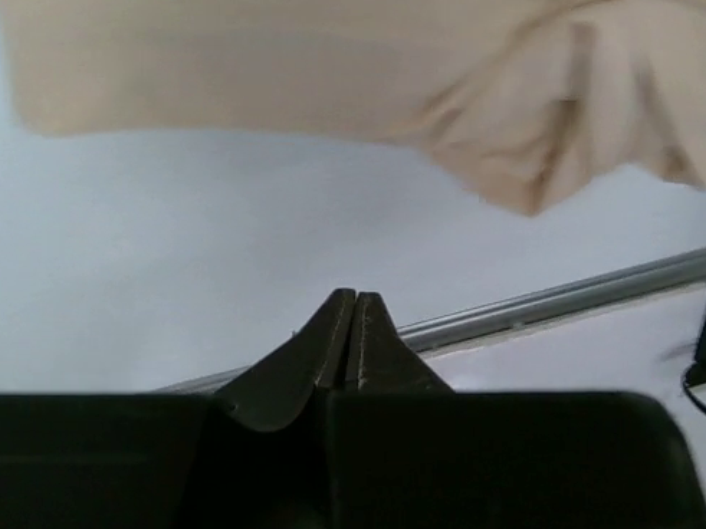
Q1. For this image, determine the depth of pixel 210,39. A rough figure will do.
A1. 23 cm

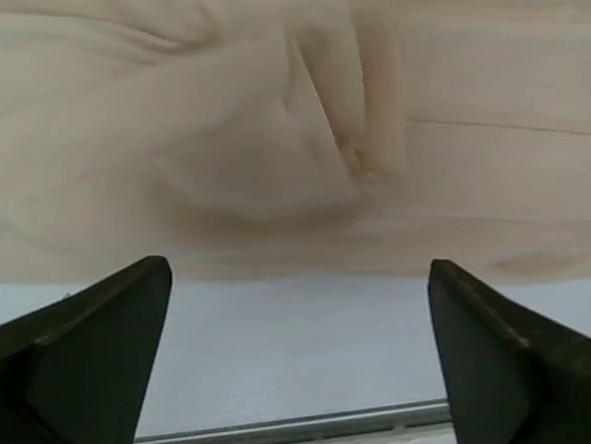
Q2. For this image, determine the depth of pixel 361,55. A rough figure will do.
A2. 23 cm

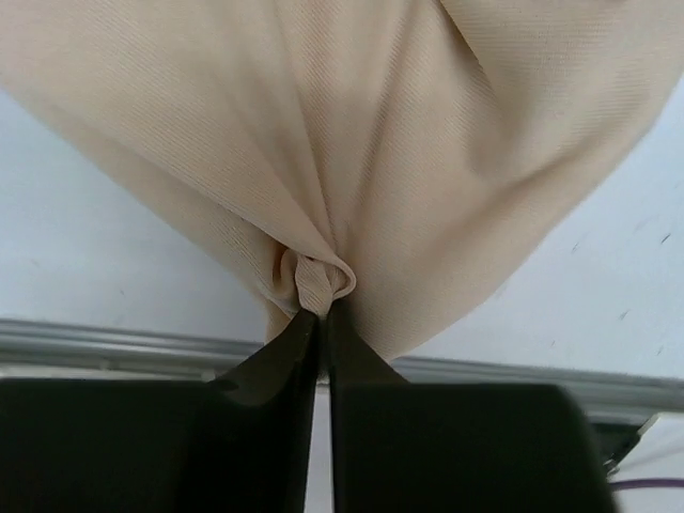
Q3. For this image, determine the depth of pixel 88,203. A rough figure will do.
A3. 18 cm

